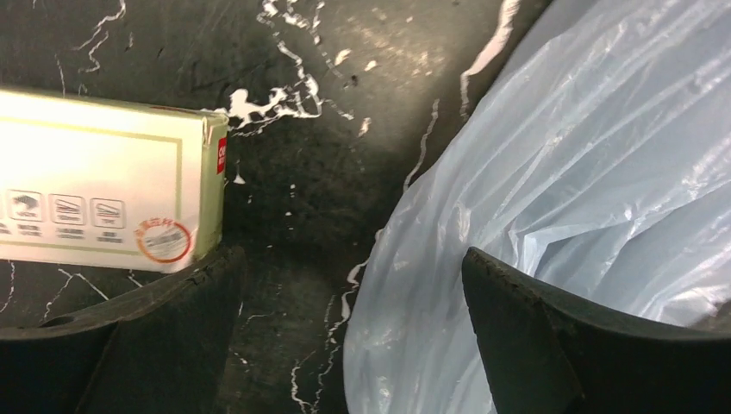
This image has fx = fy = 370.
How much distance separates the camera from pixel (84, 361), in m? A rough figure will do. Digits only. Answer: 0.06
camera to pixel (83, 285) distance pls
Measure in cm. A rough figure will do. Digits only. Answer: 16
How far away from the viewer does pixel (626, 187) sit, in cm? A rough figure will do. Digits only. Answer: 16
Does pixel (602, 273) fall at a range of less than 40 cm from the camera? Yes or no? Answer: yes
